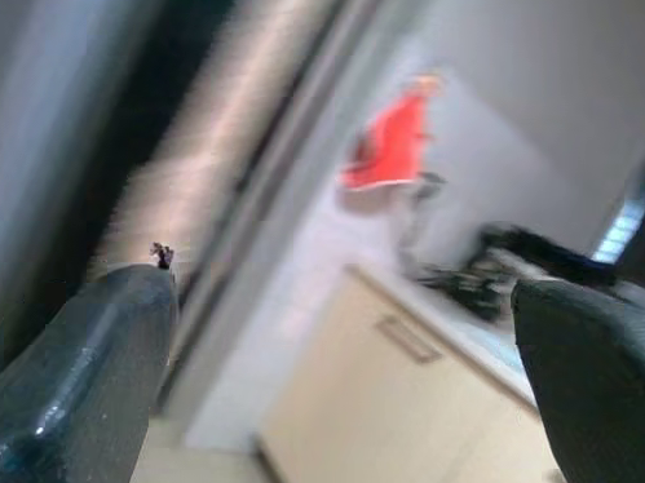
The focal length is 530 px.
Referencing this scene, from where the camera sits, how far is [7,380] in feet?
0.195

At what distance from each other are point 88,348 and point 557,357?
7.2cm

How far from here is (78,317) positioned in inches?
2.78

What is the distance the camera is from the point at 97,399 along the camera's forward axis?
0.063m

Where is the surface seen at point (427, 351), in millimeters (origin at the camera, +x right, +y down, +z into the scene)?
(200, 214, 1010)

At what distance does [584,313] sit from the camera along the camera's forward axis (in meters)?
0.081

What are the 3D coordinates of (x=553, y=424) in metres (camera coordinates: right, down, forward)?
(0.039, 0.031, 0.089)

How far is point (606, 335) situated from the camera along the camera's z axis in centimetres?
7.5

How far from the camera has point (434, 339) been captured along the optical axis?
3.304 feet

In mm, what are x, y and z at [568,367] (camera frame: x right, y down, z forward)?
(39, 20, 84)

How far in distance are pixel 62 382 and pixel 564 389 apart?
7.4 centimetres

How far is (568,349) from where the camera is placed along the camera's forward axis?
8.4 cm

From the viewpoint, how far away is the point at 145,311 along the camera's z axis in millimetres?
79

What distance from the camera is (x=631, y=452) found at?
0.068 metres
